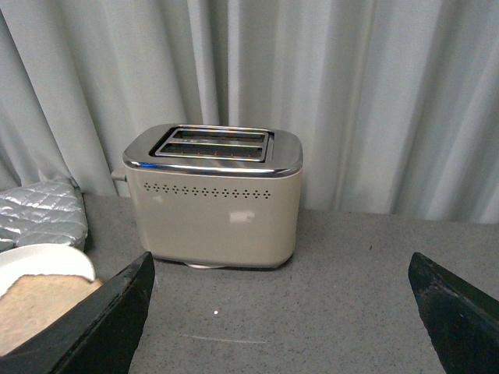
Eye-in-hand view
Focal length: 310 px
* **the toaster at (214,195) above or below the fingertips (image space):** above
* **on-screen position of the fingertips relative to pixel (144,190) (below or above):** below
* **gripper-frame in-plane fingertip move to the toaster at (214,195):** 55 mm to the left, 140 mm down
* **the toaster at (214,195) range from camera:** 408 mm
